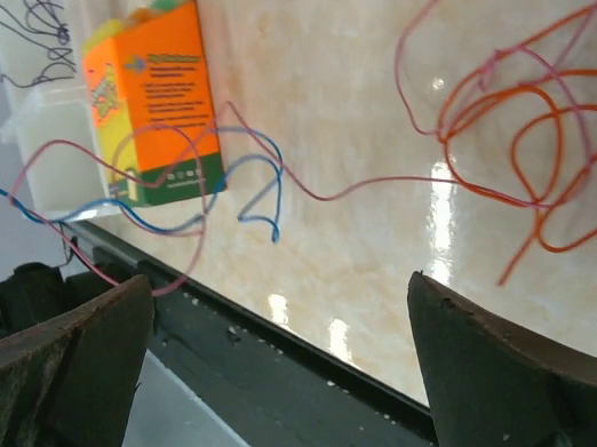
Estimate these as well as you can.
Please compare the surface at x=595, y=184 and the surface at x=86, y=143 and say which is nearer to the camera.
Answer: surface at x=595, y=184
Depth to the surface at x=538, y=256, please. Answer in centimetres. Just the number.
Answer: 17.9
I want the depth gap: how far behind the surface at x=453, y=175 is the surface at x=120, y=253? Answer in centimetres. Just the number.
Answer: 36.7
What's the distance from my viewpoint to the surface at x=259, y=230? Answer in centimetres. Just the number.
Answer: 32.7
Based on this photo, what's the distance between the surface at x=86, y=143 and the surface at x=120, y=253? Answer in centimetres. Just the number.
Answer: 14.2
How far from the surface at x=538, y=256 is the surface at x=595, y=184? Answer in centimetres. Just the number.
Answer: 3.5
Give me the range from the camera to the surface at x=334, y=86. Answer in centimetres. Just the number.
Answer: 24.1
How long would a straight line from the surface at x=453, y=175 to the surface at x=259, y=230 be? Answer in centimetres. Just the number.
Answer: 16.3
